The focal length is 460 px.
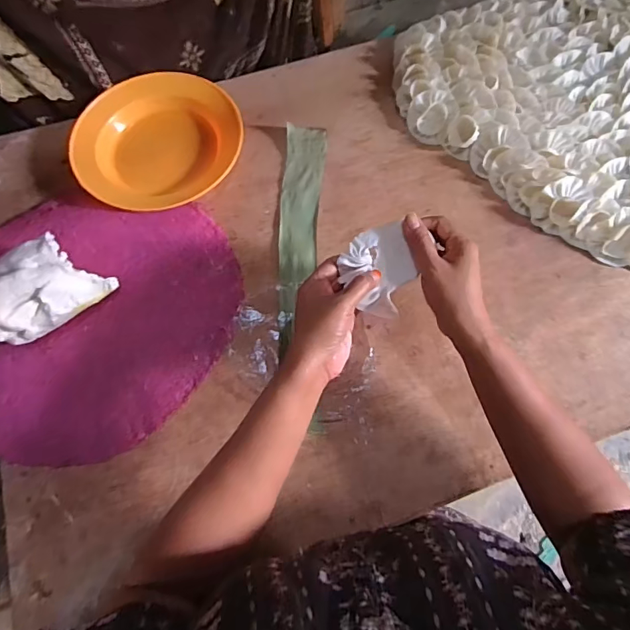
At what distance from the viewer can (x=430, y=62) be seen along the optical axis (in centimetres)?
62.7

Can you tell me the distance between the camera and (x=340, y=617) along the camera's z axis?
11.24 inches

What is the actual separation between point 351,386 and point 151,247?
30.7 cm

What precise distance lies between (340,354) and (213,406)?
18.7cm

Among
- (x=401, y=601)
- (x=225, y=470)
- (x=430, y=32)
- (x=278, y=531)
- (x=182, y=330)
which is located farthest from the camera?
(x=430, y=32)

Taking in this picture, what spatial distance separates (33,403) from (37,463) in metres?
0.066

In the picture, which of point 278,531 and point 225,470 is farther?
point 278,531

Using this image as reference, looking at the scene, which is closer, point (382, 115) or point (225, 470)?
point (225, 470)

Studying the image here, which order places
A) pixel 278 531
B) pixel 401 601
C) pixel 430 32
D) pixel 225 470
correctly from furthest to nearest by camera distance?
pixel 430 32 > pixel 278 531 > pixel 225 470 > pixel 401 601

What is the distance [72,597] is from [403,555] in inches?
14.13

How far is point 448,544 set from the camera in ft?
1.053

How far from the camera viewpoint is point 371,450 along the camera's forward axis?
20.57 inches

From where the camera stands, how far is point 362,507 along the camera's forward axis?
0.509 meters

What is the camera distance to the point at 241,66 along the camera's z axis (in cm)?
68.9

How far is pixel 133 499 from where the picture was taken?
528 millimetres

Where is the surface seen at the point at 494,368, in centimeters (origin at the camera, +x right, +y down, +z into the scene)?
(17.0, 4.9, 41.8)

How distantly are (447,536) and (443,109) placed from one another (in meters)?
0.535

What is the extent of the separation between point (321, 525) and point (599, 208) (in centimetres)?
49.7

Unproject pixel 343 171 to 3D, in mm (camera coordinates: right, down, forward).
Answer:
(43, -204, 632)

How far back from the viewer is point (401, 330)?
1.832 feet

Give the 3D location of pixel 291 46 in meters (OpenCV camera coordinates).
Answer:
(-0.033, -0.405, 0.669)

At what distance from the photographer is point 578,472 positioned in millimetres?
396

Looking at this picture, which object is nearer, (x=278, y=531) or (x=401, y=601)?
(x=401, y=601)
